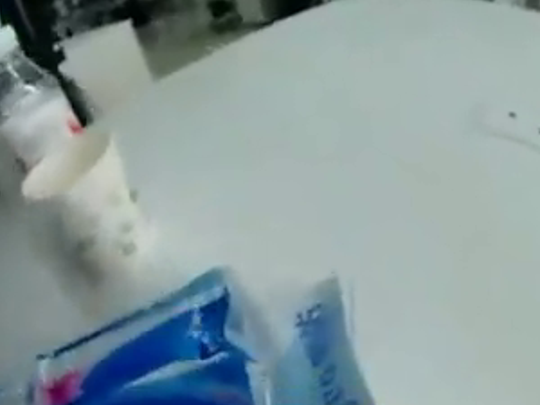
farther target (the spot at x=294, y=31, the spot at x=400, y=137): The spot at x=294, y=31.
far object the spot at x=117, y=130 vs the spot at x=276, y=191: The spot at x=117, y=130.
more remote of the spot at x=4, y=308 and the spot at x=503, y=27: The spot at x=503, y=27.
the spot at x=416, y=247 camera depth: 19.9cm.
